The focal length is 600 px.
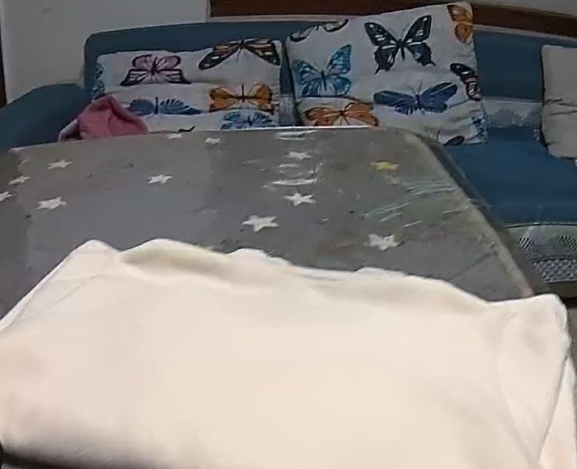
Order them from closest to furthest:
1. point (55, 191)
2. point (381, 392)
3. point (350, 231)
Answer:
1. point (381, 392)
2. point (350, 231)
3. point (55, 191)

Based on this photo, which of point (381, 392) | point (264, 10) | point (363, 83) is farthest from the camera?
point (264, 10)

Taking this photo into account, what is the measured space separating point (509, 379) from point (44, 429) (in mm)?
183

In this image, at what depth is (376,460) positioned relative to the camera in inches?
7.10

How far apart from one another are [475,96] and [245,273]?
1752 millimetres

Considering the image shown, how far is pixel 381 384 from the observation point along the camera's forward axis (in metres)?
0.22

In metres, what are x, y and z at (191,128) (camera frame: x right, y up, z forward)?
(-0.280, 0.309, 1.721)

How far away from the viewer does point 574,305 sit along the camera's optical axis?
156.2 centimetres

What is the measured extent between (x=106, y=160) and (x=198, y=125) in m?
1.16

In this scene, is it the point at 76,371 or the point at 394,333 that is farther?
the point at 394,333

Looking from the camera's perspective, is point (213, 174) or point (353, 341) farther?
point (213, 174)

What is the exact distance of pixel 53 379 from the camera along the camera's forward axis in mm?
227

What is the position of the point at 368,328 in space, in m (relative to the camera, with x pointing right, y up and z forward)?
(0.035, -0.041, 0.259)

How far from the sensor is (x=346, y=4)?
7.427 ft

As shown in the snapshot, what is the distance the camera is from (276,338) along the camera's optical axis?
0.822ft

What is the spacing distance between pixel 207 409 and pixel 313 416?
38mm

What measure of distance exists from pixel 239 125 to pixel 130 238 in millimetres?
1356

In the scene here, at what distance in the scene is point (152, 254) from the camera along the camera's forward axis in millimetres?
323

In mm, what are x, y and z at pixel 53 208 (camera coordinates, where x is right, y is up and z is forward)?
(-195, 27, 479)

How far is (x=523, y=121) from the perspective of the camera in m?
1.97

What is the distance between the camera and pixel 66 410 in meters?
0.21

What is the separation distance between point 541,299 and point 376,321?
0.09 meters

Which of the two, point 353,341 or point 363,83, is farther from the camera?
point 363,83
